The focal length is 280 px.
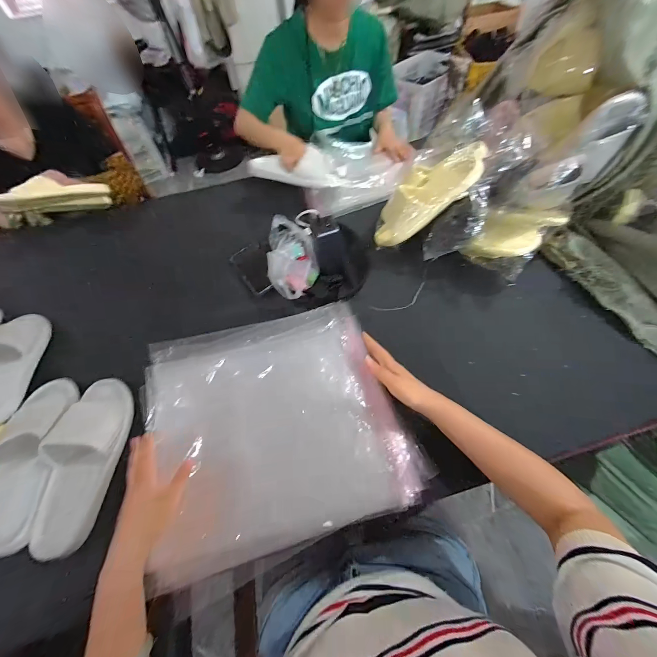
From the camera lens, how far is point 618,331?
1.716 feet

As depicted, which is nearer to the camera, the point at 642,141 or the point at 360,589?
the point at 360,589

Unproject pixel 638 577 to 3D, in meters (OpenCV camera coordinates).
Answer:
(0.285, 0.229, 0.254)

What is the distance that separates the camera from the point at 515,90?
75.9cm

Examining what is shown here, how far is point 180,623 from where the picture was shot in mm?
335

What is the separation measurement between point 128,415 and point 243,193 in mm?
703

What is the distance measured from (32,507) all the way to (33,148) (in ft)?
3.951

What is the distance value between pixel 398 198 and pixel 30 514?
0.867 m

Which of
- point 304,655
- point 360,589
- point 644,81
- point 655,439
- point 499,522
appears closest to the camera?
point 304,655

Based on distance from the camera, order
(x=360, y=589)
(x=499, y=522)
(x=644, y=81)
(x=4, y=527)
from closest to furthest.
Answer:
(x=360, y=589) < (x=4, y=527) < (x=644, y=81) < (x=499, y=522)

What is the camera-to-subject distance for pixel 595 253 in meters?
0.580

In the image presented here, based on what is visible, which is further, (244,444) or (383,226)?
(383,226)

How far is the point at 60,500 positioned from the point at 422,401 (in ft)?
1.872

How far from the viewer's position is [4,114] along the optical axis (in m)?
0.873

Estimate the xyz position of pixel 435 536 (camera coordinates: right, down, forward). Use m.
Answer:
(0.203, 0.397, 0.528)

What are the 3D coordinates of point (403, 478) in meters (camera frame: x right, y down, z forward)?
(0.107, 0.214, 0.395)

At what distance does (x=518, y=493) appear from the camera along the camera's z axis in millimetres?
372

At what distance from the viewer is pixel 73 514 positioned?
16.43 inches

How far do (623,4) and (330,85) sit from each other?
730 millimetres

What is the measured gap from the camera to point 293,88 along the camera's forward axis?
3.054 feet

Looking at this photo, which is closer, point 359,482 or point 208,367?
point 359,482

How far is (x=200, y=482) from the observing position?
404 mm

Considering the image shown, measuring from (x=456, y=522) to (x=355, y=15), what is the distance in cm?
174.9
